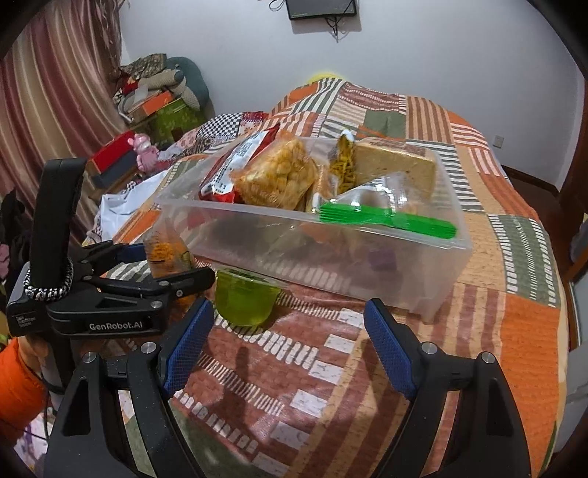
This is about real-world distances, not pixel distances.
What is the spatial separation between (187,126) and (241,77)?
0.520 metres

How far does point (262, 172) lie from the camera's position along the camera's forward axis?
0.158 metres

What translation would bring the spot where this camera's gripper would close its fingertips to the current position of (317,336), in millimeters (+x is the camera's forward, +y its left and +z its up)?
(24, -21, -30)

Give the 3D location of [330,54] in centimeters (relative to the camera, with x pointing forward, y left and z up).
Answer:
(100.1, -26.3, 114.5)

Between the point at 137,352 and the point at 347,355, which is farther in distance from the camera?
the point at 347,355

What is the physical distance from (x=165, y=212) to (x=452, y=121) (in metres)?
0.648

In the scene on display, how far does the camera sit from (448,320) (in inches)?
5.49

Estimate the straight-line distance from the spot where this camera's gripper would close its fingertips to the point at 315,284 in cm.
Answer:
4.8

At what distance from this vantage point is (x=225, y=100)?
142.1 cm

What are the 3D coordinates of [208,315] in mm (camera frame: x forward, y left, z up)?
(105, 39, -35)

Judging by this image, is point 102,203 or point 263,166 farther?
point 102,203

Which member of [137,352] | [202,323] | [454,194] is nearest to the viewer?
[137,352]

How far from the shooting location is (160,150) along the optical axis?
4.396 ft

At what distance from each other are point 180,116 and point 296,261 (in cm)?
162.8

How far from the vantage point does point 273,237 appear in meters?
0.148

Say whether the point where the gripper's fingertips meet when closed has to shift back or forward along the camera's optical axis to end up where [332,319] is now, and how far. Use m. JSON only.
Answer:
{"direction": "forward", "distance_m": 0.034}

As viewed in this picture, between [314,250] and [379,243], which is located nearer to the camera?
[379,243]

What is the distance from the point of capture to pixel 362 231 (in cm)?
11.5

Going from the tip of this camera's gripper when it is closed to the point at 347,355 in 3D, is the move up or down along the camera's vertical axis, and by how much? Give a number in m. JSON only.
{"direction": "down", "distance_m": 0.039}

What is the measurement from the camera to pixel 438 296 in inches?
4.79

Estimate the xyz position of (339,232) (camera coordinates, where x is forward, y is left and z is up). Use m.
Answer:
(0.123, -0.028, 0.006)

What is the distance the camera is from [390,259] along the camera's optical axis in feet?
0.395

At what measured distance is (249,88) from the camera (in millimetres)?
1315

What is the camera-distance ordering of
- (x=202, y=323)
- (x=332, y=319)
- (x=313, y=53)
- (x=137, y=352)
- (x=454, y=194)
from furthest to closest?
(x=313, y=53) → (x=332, y=319) → (x=454, y=194) → (x=202, y=323) → (x=137, y=352)

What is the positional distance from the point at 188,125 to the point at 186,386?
5.540ft

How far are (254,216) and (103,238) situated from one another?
2.348 feet

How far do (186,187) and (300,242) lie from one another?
151 mm
